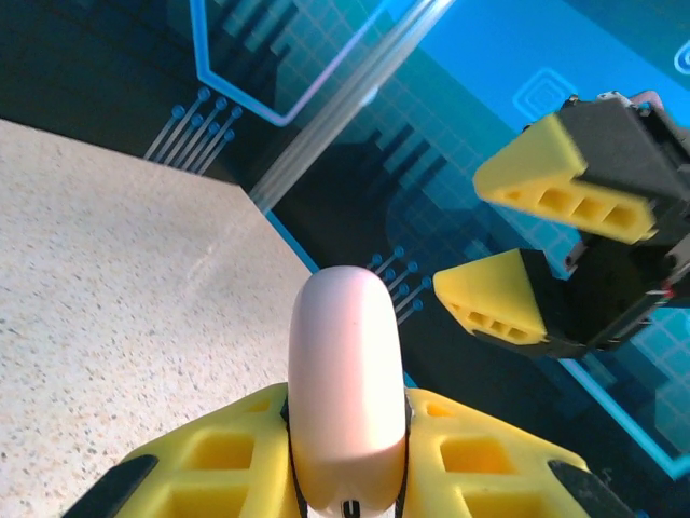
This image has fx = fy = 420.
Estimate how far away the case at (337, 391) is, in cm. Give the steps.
Physical size ≈ 2.0 cm
Edges: (288, 391), (404, 391)
Size in the image = 404 − 288 = 116 px
Distance = focal length × physical size / size in the image = 420 × 2.0 / 116 = 7.2 cm
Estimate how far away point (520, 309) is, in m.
0.227
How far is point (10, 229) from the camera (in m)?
0.332
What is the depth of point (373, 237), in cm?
77.6
